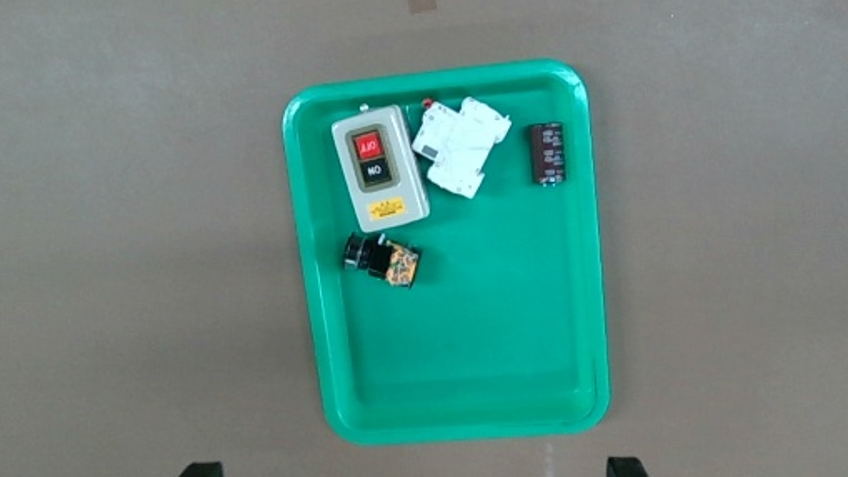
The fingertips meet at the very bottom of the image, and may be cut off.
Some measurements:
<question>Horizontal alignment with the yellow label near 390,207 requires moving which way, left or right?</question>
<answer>Left.</answer>
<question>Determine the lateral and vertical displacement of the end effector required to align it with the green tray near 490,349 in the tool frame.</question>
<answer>3.8 centimeters right / 9.1 centimeters down.</answer>
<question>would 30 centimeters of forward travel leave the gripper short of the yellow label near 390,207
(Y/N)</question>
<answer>Y.</answer>
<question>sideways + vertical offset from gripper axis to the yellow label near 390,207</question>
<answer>4.9 centimeters left / 4.5 centimeters up.</answer>
